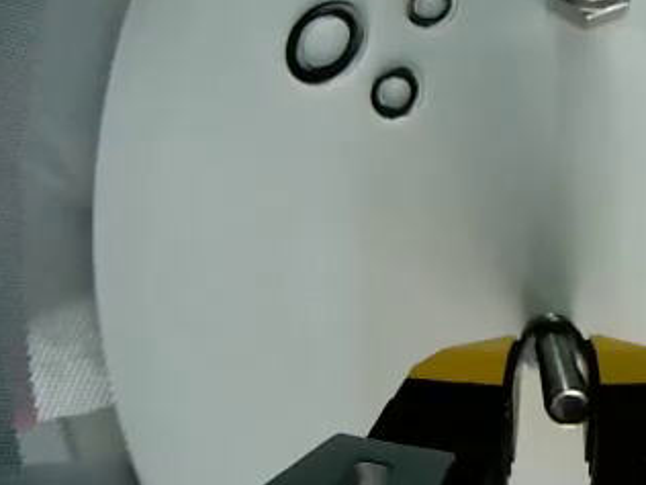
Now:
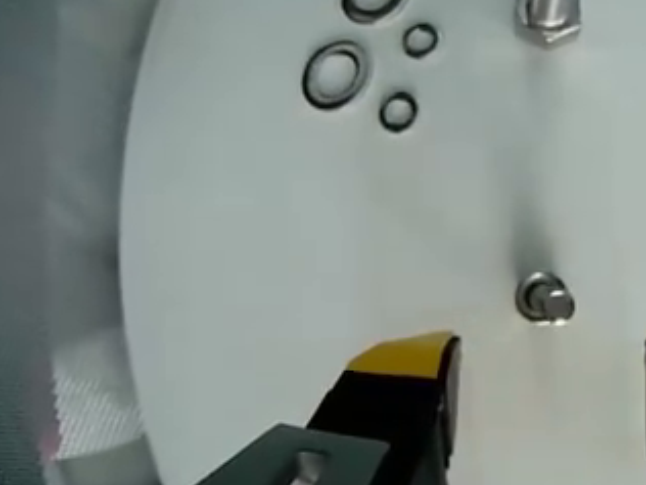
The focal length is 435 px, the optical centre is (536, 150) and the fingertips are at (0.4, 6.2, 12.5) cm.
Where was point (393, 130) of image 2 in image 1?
[387, 114]
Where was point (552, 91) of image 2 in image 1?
[590, 78]
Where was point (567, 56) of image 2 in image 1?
[609, 37]
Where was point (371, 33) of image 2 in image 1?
out of view
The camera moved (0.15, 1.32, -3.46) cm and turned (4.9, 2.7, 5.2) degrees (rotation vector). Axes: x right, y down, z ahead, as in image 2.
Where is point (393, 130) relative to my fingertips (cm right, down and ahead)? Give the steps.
Match in image 1: (387, 114)
Lens distortion: small
Without the rotation = (387, 114) rotated by (-4.9, -2.7, -5.2) degrees = (363, 166)
Parallax in y = 166 - 130 = 36 px
Pixels from centre = 166 - 150 = 16 px
Depth = (focal length × move down - pixels from centre × move ahead) / parallax = (435 × 1.32 - 16 × (-3.46)) / 36 = (574.2 - (-55.36)) / 36 = 629.56 / 36 = 17.5 cm
Right of the camera ≈ -6.0 cm
Down from the camera ≈ -0.8 cm
Offset = (right, down, depth) - fingertips = (-6.0, -0.8, 17.5) - (0.4, 6.2, 12.5) = (-6.4, -7.0, 5.0) cm
Would the fingertips close on that exact spot? no
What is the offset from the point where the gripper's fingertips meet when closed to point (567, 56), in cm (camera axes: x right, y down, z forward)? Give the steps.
Match in image 1: (609, 37)
Lens distortion: small
Without the rotation = (609, 37) rotated by (-4.9, -2.7, -5.2) degrees = (578, 71)
Parallax in y = 71 - 56 = 15 px
Pixels from centre = 71 - 150 = -79 px
Depth = (focal length × move down - pixels from centre × move ahead) / parallax = (435 × 1.32 - (-79) × (-3.46)) / 15 = (574.2 - 273.34) / 15 = 300.86 / 15 = 20.1 cm
Right of the camera = (x - centre x) × depth / focal length = (567 - 536) × 20.1 / 435 = 1.4 cm
Down from the camera = (y - centre y) × depth / focal length = (56 - 150) × 20.1 / 435 = -4.3 cm
Offset = (right, down, depth) - fingertips = (1.4, -4.3, 20.1) - (0.4, 6.2, 12.5) = (1.0, -10.5, 7.6) cm
Would the fingertips close on that exact spot? no
